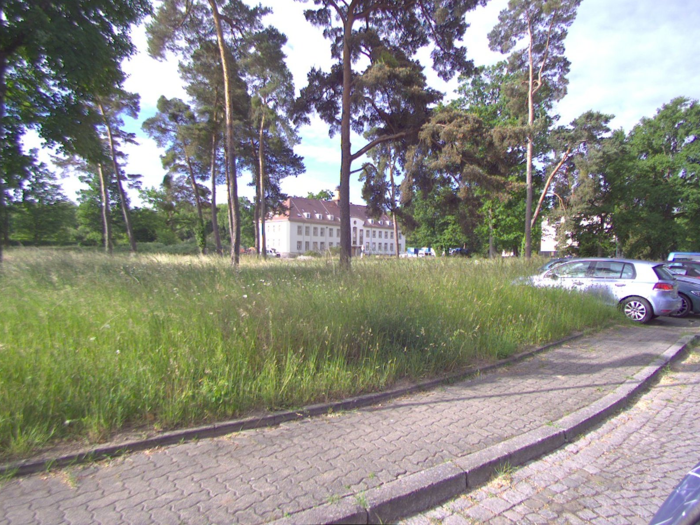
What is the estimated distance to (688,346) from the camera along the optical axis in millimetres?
7127

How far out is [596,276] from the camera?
1055 cm

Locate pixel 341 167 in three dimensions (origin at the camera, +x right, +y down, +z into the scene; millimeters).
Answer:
(-356, -3545, 16822)

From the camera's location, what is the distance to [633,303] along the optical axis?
32.8 feet

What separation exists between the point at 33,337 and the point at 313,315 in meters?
2.95

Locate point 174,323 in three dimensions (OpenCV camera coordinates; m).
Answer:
(-1.99, 0.66, 4.95)

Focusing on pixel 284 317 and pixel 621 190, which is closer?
pixel 284 317

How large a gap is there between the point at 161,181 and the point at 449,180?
44687 millimetres

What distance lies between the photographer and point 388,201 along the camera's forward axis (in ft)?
53.1

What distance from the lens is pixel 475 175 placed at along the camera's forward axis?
12.5 m

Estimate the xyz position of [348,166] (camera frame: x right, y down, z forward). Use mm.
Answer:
(-48, -3570, 16762)

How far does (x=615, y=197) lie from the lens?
69.5 metres

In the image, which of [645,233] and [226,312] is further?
[645,233]

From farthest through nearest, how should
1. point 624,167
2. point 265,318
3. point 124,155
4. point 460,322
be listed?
1. point 624,167
2. point 124,155
3. point 460,322
4. point 265,318

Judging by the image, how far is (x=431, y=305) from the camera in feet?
18.5

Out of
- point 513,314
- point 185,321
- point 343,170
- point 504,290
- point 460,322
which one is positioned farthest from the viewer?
point 343,170

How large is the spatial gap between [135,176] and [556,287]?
1983 inches

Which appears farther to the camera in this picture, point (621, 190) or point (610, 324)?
point (621, 190)

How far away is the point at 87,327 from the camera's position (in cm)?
413

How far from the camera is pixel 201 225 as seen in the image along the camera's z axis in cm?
5209

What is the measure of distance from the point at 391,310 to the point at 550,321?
3271 millimetres

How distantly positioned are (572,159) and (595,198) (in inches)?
551

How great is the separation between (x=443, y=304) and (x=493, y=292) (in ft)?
3.66
